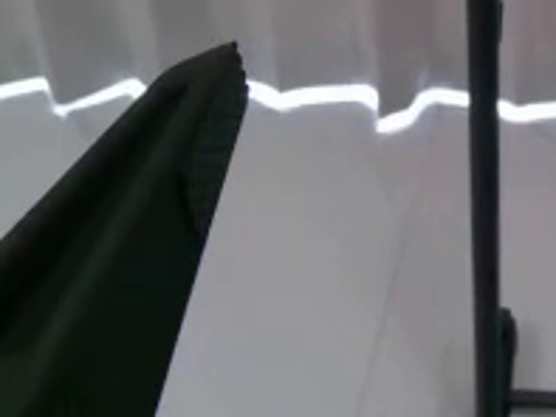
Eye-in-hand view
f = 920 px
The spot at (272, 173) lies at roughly 1402 mm from the camera.
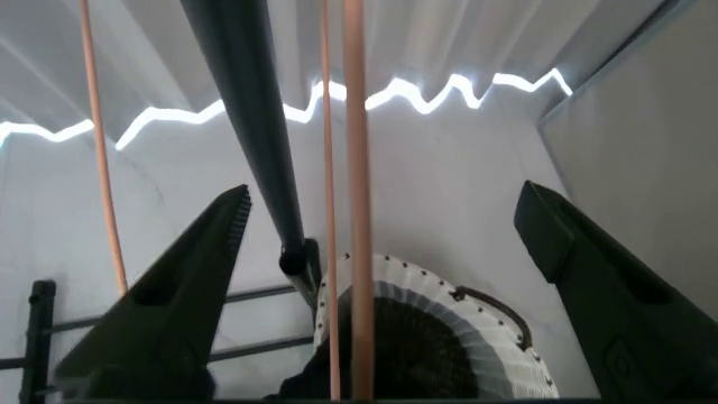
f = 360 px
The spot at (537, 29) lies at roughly 1063 mm from the camera.
